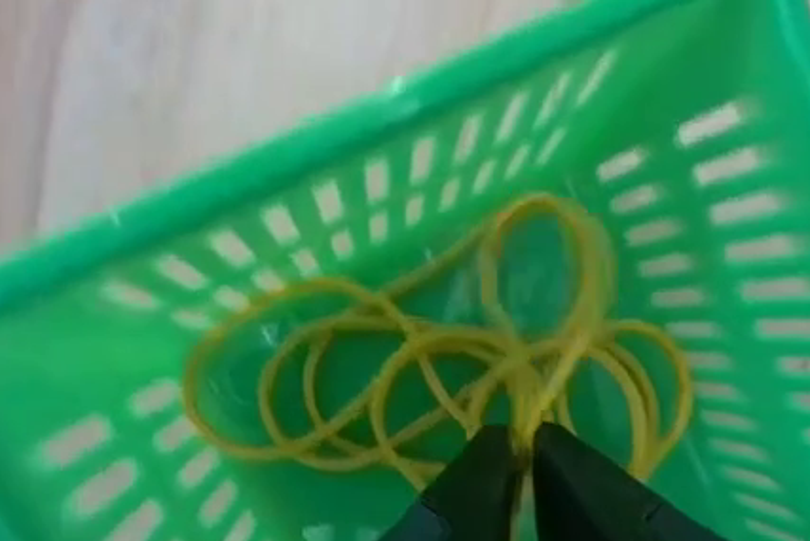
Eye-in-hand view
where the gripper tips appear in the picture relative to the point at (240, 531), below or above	Above.
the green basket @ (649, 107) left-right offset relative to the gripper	1.9 centimeters to the right.
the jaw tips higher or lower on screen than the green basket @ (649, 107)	Lower.
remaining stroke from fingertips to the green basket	1.1 centimeters.
